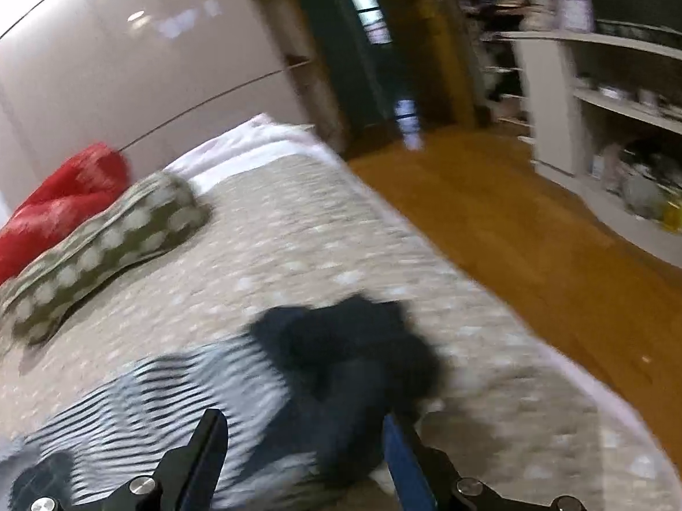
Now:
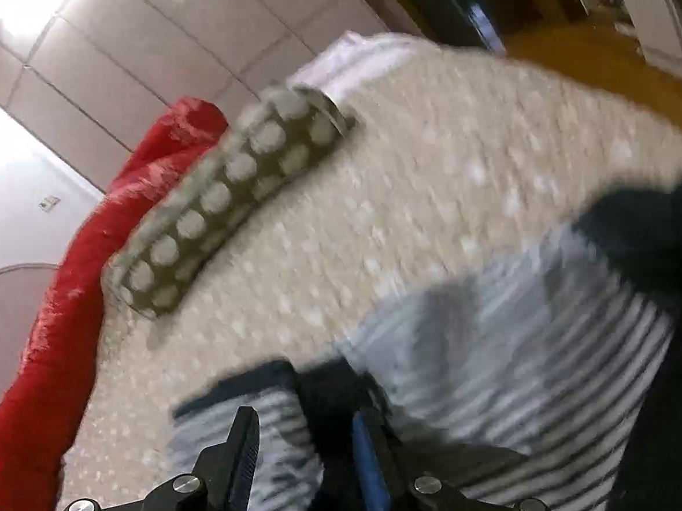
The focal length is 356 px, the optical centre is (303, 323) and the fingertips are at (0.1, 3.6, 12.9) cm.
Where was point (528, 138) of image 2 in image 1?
[288, 262]
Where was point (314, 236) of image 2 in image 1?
[144, 309]
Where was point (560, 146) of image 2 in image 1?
[306, 272]
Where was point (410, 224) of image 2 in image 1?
[195, 317]
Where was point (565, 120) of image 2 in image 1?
[325, 251]
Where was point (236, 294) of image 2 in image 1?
[87, 340]
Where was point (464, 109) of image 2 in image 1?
[268, 231]
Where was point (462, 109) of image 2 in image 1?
[267, 230]
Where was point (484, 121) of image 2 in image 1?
[272, 244]
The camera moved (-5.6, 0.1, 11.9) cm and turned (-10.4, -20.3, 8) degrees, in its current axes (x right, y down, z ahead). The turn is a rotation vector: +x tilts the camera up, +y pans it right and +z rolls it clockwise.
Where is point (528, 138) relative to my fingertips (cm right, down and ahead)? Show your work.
Match in image 1: (288, 262)
Lens distortion: too large to triangulate
Depth by eye ~ 16.1 cm
Right of the camera ~ 13.6 cm
Down from the camera ~ -11.2 cm
Offset = (right, down, depth) - fingertips = (13.6, -11.2, 16.1) - (0.1, 3.6, 12.9) = (13.5, -14.8, 3.2) cm
Between the fingers? no
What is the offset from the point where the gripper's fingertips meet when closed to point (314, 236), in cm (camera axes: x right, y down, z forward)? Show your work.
Match in image 1: (144, 309)
Lens distortion: too large to triangulate
Depth by eye ~ 29.7 cm
Right of the camera ~ 1.0 cm
Down from the camera ~ -7.5 cm
Offset = (right, down, depth) - fingertips = (1.0, -7.5, 29.7) - (0.1, 3.6, 12.9) = (0.9, -11.1, 16.8) cm
Between the fingers? no
